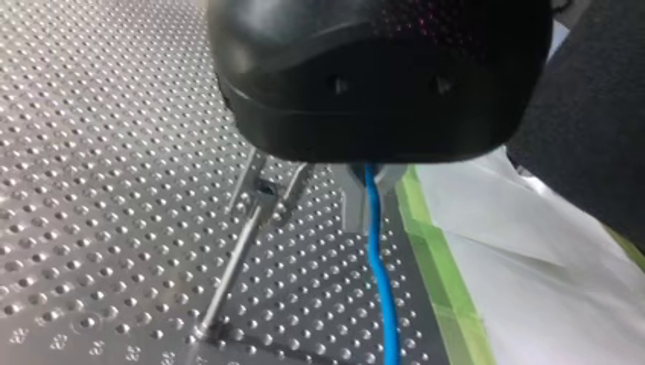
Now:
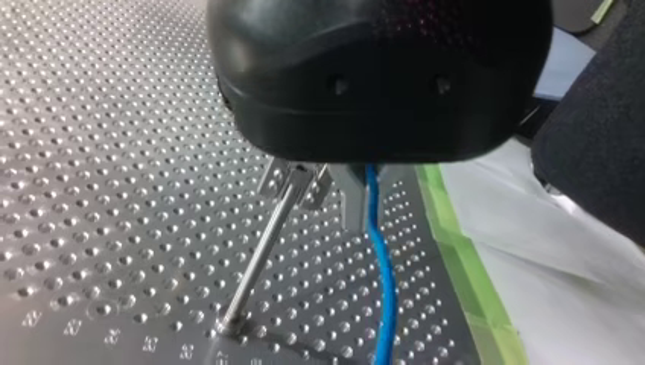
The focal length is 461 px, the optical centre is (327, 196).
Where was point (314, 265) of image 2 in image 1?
[289, 265]
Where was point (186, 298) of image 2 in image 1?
[165, 307]
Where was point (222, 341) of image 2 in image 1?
[201, 346]
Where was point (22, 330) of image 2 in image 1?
[10, 348]
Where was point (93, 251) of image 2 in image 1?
[74, 264]
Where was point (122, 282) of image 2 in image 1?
[104, 294]
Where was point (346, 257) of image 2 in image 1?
[320, 255]
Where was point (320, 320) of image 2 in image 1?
[294, 319]
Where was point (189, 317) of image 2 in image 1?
[169, 325]
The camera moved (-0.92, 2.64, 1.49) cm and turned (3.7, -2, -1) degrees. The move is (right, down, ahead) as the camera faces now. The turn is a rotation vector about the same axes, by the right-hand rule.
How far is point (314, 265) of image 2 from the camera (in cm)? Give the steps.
Match in image 1: (289, 265)
Lens distortion: small
Corrected for the turn = (289, 265) rotated by (-3.7, 2, 1) degrees = (303, 295)
Parallax in y = 295 - 265 = 30 px
Pixels from centre = 295 - 196 = 99 px
Depth = (focal length · move down - pixels from centre · move ahead) / parallax = (461 · 2.64 - 99 · 1.49) / 30 = (1217.04 - 147.51) / 30 = 1069.53 / 30 = 35.7 cm
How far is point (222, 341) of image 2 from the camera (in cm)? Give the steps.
Match in image 1: (201, 346)
Lens distortion: small
Corrected for the turn = (201, 346) rotated by (-3.7, 2, 1) degrees = (213, 376)
Parallax in y = 376 - 341 = 35 px
Pixels from centre = 376 - 196 = 180 px
Depth = (focal length · move down - pixels from centre · move ahead) / parallax = (461 · 2.64 - 180 · 1.49) / 35 = (1217.04 - 268.2) / 35 = 948.84 / 35 = 27.1 cm
